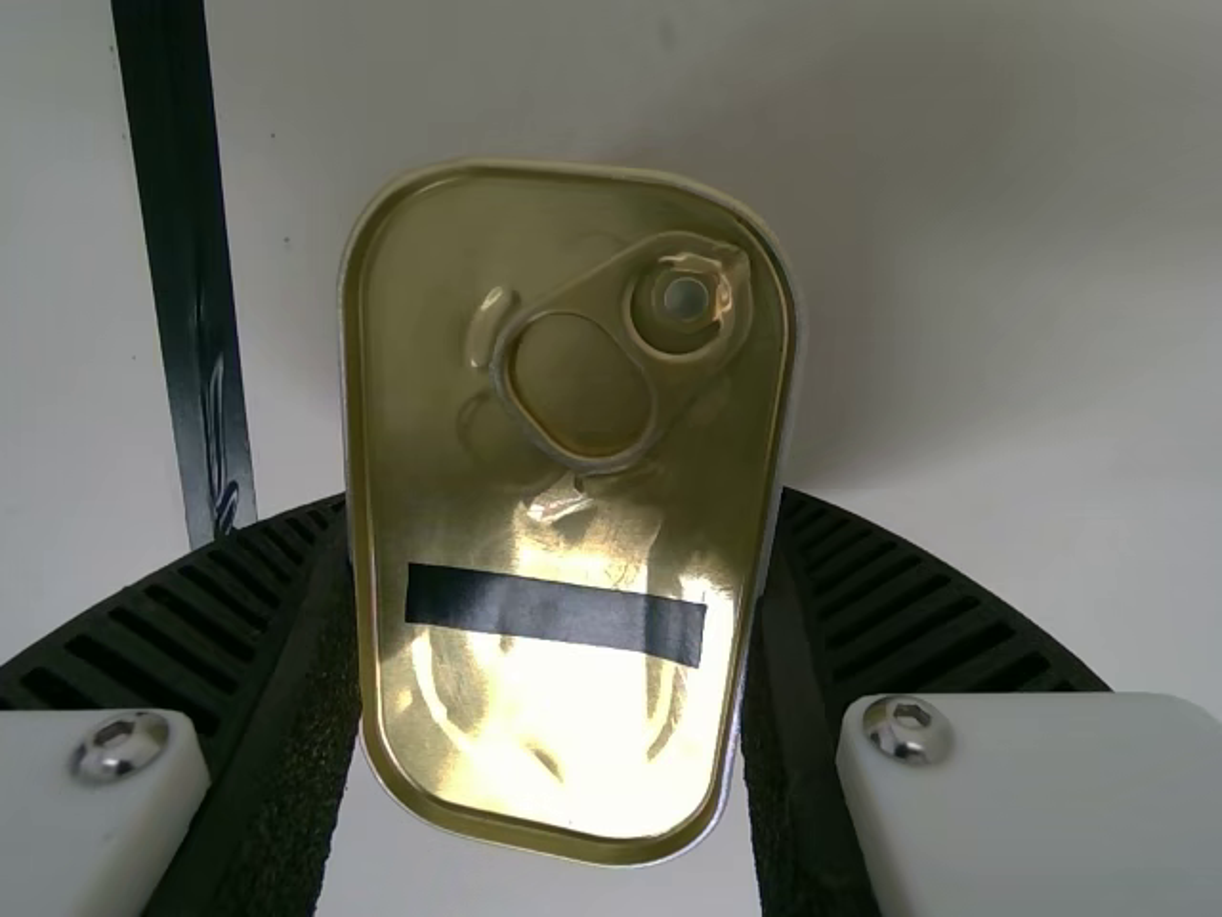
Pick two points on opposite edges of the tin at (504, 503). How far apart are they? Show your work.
Physical size: about 5.8 cm
Edge pixels: (347, 486), (771, 534)
Size in the image = sqrt((771 - 347)^2 + (534 - 486)^2) = 427 px
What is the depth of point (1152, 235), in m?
0.118
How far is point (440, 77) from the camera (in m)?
0.128
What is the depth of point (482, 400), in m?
0.098
